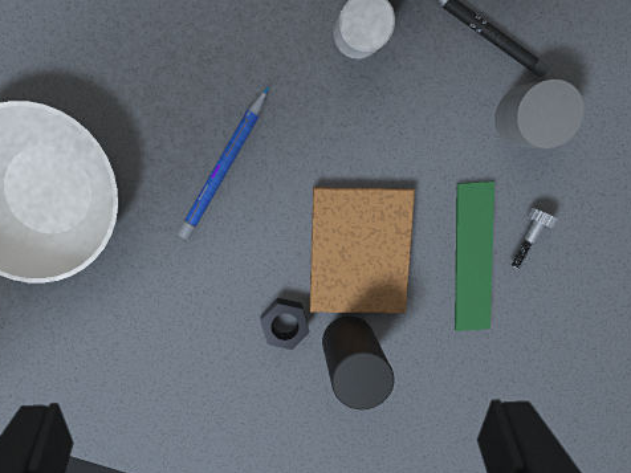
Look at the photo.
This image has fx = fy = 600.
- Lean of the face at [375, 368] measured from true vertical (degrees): 90°
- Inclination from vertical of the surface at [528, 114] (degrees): 90°
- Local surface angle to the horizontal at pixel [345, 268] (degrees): 0°
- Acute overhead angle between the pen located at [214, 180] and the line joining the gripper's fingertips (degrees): 58°
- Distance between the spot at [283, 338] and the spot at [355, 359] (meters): 0.08 m
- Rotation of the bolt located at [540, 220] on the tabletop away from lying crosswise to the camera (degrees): 65°
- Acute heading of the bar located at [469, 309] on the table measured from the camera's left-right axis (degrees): 87°
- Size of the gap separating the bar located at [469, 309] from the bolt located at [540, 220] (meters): 0.01 m
